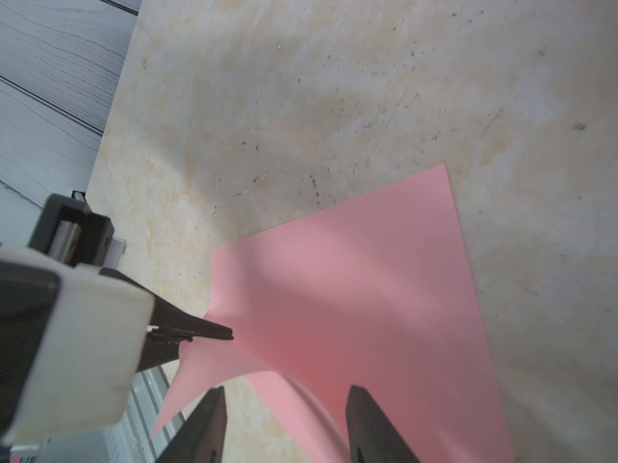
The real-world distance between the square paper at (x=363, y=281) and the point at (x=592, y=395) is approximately 9 centimeters.
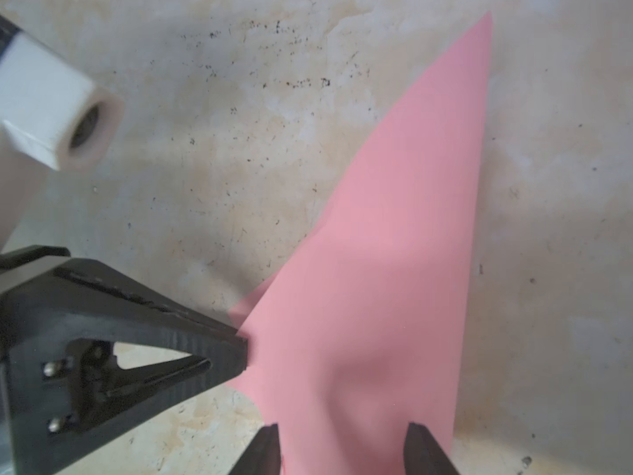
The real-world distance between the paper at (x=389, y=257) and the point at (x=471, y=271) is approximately 4 centimeters.
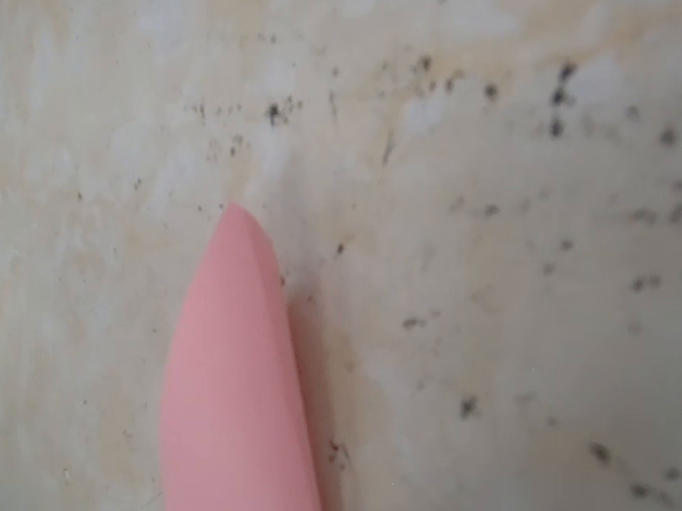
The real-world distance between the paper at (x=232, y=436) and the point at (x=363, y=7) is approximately 7 centimeters.
